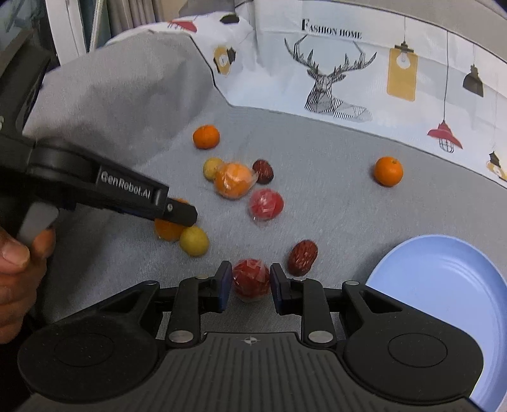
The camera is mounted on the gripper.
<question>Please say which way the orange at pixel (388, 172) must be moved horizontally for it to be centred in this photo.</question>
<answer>left</answer>
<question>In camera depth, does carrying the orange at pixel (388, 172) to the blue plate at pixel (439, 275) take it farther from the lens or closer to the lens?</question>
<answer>closer</answer>
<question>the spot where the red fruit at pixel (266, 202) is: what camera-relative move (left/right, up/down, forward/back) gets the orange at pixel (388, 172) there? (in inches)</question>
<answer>left: 6.0, down: 1.5 and back: 1.0</answer>
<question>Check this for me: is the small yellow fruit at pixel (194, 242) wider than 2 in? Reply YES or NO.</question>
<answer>NO.</answer>
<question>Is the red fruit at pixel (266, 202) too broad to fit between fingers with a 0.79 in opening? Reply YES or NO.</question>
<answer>YES.</answer>
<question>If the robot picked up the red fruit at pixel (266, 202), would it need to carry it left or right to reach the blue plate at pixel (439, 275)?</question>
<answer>right</answer>
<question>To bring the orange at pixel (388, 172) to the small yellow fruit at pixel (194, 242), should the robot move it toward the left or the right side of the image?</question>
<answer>left</answer>
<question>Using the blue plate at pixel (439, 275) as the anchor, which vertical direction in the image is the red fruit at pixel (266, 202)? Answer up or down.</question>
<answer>up</answer>
